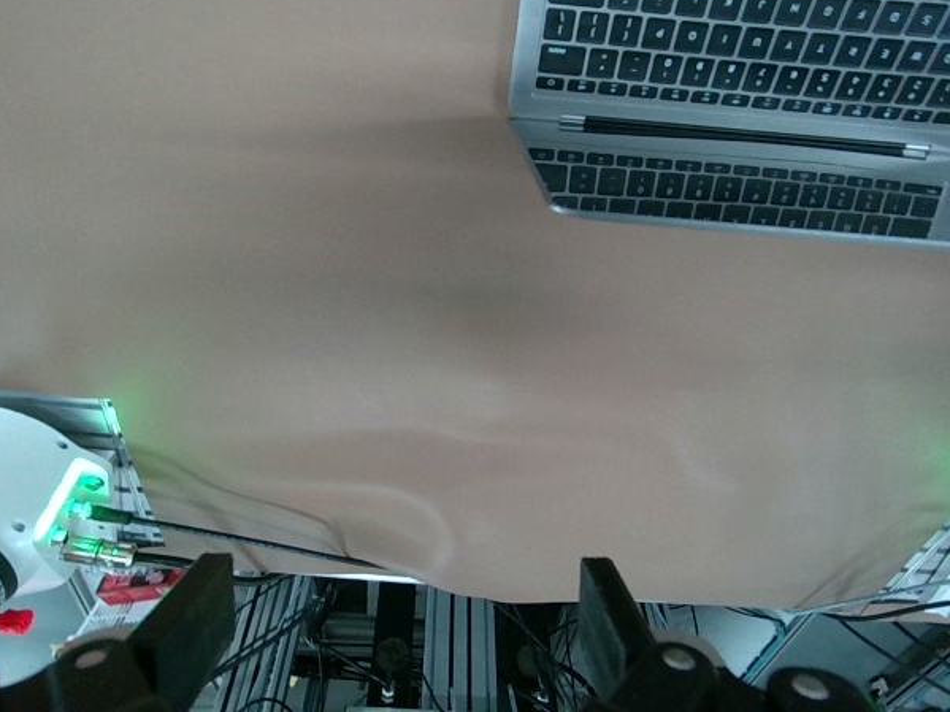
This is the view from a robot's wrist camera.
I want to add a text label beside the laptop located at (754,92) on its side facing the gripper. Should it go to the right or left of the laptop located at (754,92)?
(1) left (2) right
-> (1)
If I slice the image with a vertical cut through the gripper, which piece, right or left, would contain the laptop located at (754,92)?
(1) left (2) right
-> (2)
